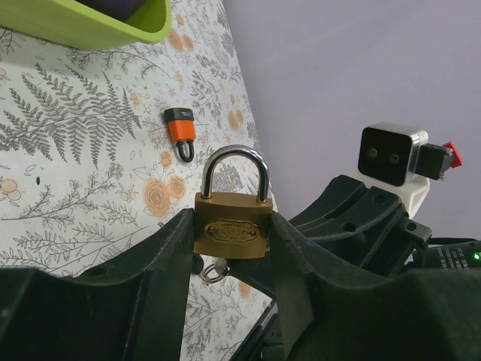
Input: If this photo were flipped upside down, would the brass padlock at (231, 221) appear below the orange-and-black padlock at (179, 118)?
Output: no
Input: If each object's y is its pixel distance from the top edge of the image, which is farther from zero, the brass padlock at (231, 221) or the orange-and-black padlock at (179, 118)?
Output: the brass padlock
